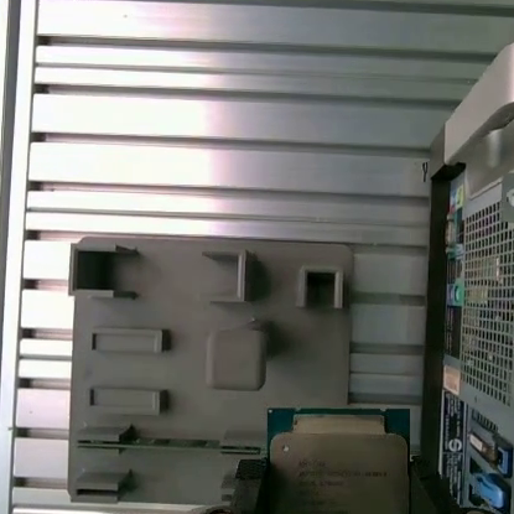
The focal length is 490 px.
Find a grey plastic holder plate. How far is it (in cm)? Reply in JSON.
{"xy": [202, 302], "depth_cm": 38.6}
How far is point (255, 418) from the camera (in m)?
0.385
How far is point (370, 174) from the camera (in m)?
0.395
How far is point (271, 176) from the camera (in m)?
0.396
